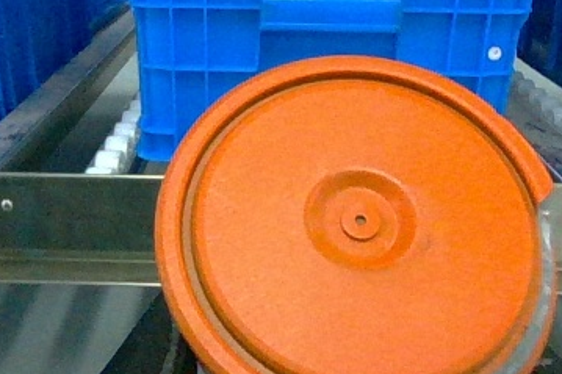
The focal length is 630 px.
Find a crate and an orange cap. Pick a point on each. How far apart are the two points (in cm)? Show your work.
Crate: pixel (238, 3), depth ≈ 47.2 cm
Orange cap: pixel (351, 266), depth ≈ 6.5 cm
Gap in the image plane ≈ 12.3 cm
Depth gap = 47.2 − 6.5 = 40.7 cm
Total distance = √(gap in the image plane² + depth gap²) = √(12.3² + 40.7²) = 42.5 cm
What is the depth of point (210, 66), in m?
0.496
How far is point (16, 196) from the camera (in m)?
0.480
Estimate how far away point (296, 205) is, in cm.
6.7
